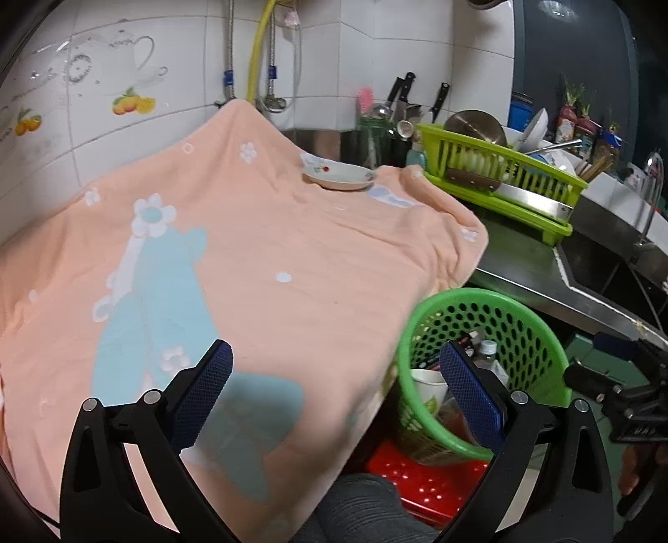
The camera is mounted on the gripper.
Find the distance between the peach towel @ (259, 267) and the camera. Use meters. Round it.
Roughly 0.34 m from the viewpoint.

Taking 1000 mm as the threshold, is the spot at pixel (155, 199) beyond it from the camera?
nope

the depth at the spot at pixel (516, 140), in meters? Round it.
Roughly 0.57 m from the viewpoint.

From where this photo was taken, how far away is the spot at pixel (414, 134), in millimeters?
Depth: 625 mm.

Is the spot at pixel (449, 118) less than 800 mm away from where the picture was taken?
yep

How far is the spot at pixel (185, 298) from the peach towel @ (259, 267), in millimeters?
The distance is about 108 mm.

